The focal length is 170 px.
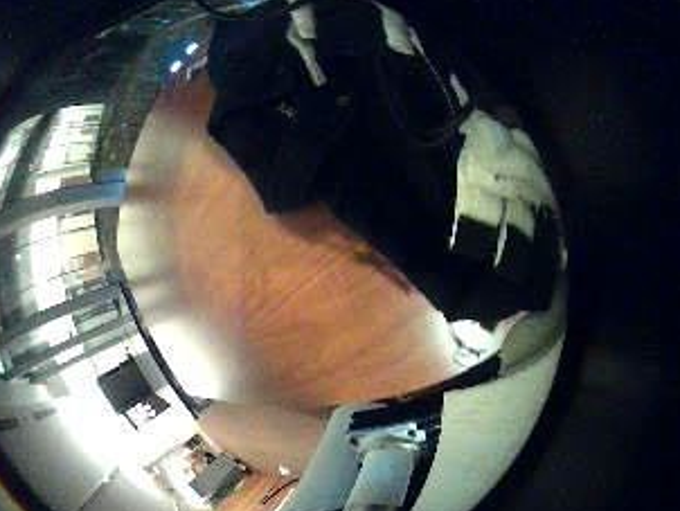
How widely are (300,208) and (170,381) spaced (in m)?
0.92

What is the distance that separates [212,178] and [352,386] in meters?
0.26

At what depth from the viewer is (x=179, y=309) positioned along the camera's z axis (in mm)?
184

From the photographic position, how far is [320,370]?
14.6 centimetres

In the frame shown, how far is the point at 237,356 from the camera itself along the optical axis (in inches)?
6.60

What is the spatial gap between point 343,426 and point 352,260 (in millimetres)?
1098

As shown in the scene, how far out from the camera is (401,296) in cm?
12.6

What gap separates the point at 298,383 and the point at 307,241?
15.6 centimetres

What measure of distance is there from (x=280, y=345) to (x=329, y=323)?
6.3 centimetres

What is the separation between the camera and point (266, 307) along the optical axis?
0.482ft

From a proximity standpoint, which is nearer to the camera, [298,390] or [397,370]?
[397,370]

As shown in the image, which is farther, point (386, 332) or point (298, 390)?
point (298, 390)

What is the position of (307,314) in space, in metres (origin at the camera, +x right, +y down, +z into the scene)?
(-0.026, 0.051, 0.140)

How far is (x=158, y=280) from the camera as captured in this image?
0.19m

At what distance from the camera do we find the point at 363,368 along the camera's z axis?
0.451 ft

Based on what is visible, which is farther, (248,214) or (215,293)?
(215,293)

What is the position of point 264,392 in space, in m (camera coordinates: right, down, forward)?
(-0.087, 0.189, 0.168)

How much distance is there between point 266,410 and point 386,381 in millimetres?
1963

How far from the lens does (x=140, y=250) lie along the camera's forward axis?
0.19 metres

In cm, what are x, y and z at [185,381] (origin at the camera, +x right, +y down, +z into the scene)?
(-38.0, 34.2, 23.5)

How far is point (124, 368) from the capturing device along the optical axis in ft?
2.88
